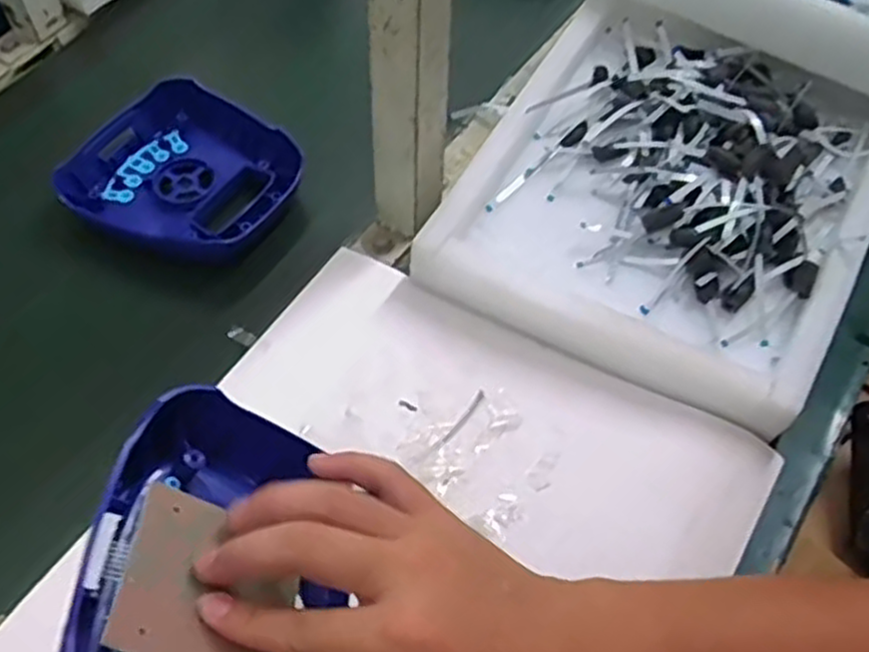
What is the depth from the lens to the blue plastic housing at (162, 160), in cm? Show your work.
Edges: (97, 130), (272, 228)
Actual size parallel to the image plane: about 17.0 cm
Size in pixels = sqrt((272 - 97)^2 + (228 - 130)^2) = 201 px
Focal length: about 770 px
Depth = focal length * actual size / size in pixels = 770 * 17.0 / 201 = 65.1 cm
